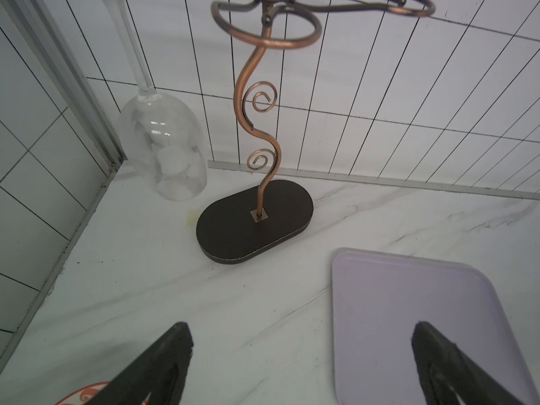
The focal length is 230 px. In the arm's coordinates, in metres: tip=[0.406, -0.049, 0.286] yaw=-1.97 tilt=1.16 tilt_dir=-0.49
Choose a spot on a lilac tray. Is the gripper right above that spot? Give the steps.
Lilac tray: at (392, 291)
Where the gripper would land: (259, 378)
Offset right in the image ≈ 0.212 m
Offset up in the image ≈ 0.113 m
Image right, in the arm's axes = (cos(yaw), sin(yaw)) = (cos(-1.97), sin(-1.97)) = (-0.389, -0.921)
Image up, in the arm's axes = (-sin(yaw), cos(yaw)) = (0.921, -0.389)
Move = offset right × image right + offset up × image up = 0.212 × (-0.389, -0.921) + 0.113 × (0.921, -0.389) = (0.022, -0.239) m
New position = tip + move = (0.406, -0.049) + (0.022, -0.239) = (0.428, -0.288) m
Length of the move = √(0.022² + (-0.239)²) = 0.240 m
Lined up (within 0.02 m)? 0.240 ≥ 0.02, so no
